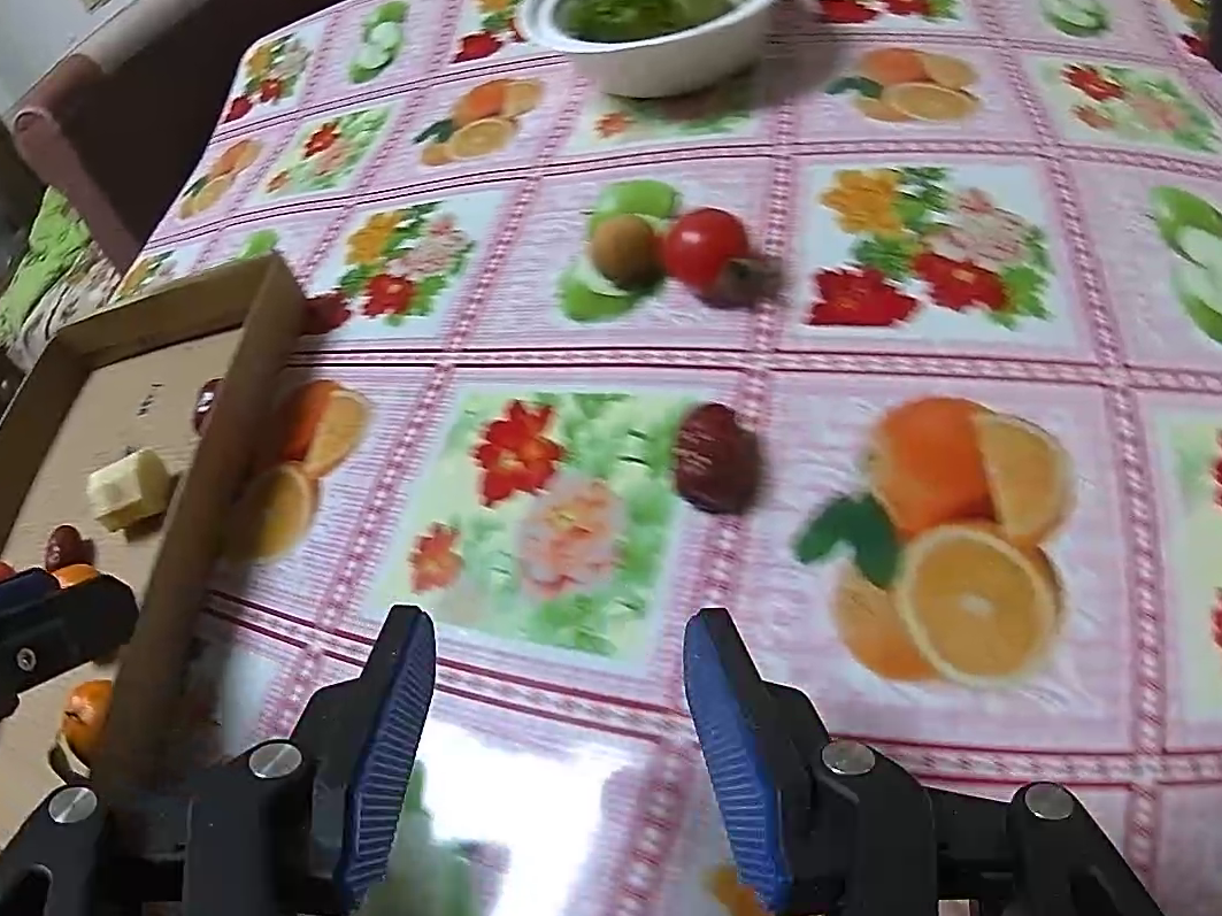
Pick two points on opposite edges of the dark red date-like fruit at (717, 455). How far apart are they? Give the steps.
Physical size ≈ 3.2 cm
Opposite edges: (717, 402), (717, 515)
Size in pixels = 515 - 402 = 113 px
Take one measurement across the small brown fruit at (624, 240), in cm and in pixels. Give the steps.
Physical size ≈ 3.1 cm
Opposite edges: (622, 212), (628, 292)
Size in pixels = sqrt((628 - 622)^2 + (292 - 212)^2) = 80 px
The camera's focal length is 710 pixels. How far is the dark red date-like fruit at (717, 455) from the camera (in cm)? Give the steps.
Depth = focal length * physical size / size in pixels = 710 * 3.2 / 113 = 20.1 cm
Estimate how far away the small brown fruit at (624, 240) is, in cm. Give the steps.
Depth = focal length * physical size / size in pixels = 710 * 3.1 / 80 = 27.5 cm
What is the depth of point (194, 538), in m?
0.240
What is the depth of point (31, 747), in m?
0.220
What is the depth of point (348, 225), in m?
0.375
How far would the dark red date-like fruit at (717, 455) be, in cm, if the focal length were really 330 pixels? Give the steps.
Depth = focal length * physical size / size in pixels = 330 * 3.2 / 113 = 9.3 cm
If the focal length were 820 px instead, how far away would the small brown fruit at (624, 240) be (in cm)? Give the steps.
Depth = focal length * physical size / size in pixels = 820 * 3.1 / 80 = 31.8 cm
